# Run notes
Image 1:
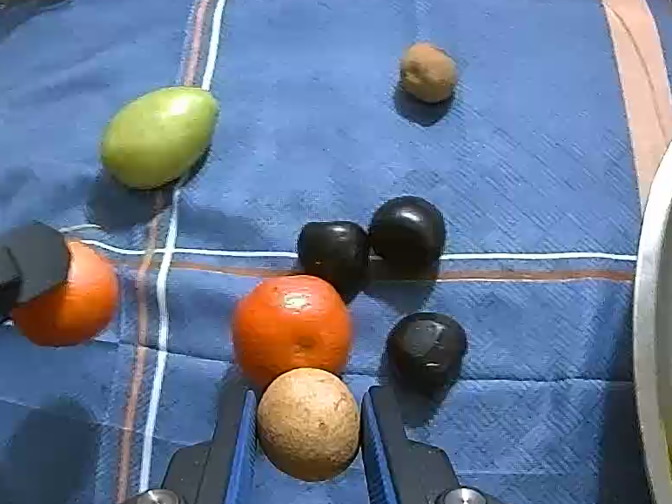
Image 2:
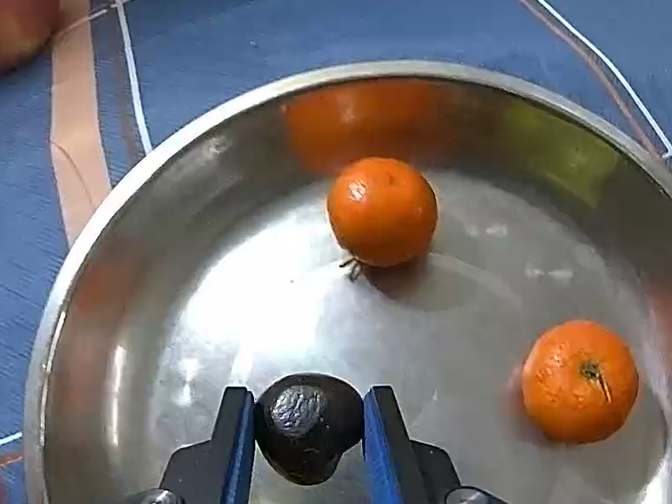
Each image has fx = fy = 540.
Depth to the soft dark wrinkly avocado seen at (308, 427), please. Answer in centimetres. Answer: 11.7 cm
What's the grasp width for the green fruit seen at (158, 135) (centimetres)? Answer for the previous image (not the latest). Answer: 5.4 cm
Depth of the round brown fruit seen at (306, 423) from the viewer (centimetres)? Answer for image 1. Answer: 11.3 cm
